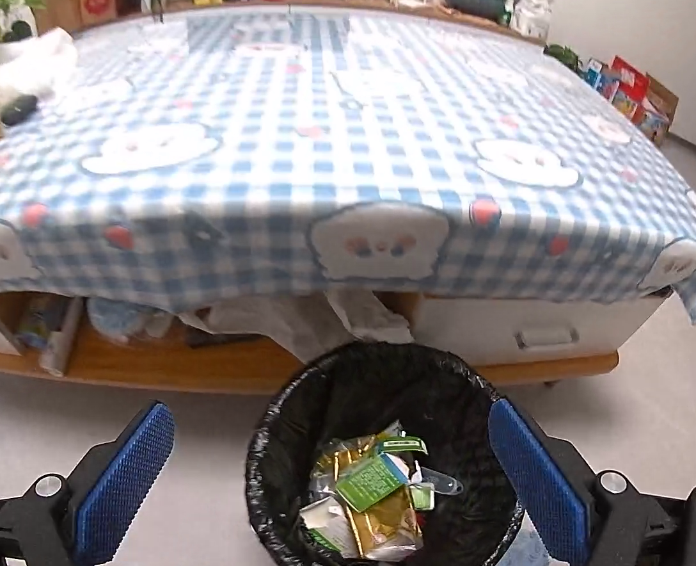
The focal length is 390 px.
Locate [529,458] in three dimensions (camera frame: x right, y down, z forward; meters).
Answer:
(0.046, 0.043, 0.083)

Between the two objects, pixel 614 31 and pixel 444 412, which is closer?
pixel 444 412

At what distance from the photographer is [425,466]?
50.8 cm

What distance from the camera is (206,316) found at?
0.47 meters

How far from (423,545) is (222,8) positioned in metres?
1.76

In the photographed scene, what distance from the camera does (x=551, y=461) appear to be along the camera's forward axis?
75 millimetres

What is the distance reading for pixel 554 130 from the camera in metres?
0.39

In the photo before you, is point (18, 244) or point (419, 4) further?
point (419, 4)

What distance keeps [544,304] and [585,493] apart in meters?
0.41

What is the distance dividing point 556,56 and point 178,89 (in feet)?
6.21

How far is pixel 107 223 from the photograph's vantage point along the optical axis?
0.790ft

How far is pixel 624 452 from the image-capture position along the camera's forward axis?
0.61 m

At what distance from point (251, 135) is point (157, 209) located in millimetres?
106

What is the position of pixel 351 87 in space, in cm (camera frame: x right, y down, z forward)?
(0.6, -21.1, 38.9)

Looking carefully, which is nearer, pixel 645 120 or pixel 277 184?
pixel 277 184

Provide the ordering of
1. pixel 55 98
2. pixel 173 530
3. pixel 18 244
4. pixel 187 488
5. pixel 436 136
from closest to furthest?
pixel 18 244 → pixel 436 136 → pixel 55 98 → pixel 173 530 → pixel 187 488

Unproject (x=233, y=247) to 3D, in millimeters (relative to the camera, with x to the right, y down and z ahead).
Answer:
(-83, -26, 276)

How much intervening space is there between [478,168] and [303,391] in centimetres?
27.3

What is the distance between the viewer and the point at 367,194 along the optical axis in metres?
0.26

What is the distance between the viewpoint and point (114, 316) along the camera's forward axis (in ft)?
1.48

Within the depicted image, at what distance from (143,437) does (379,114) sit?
33.9 centimetres

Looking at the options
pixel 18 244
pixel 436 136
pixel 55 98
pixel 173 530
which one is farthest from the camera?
pixel 173 530

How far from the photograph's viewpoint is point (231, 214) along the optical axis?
0.25m
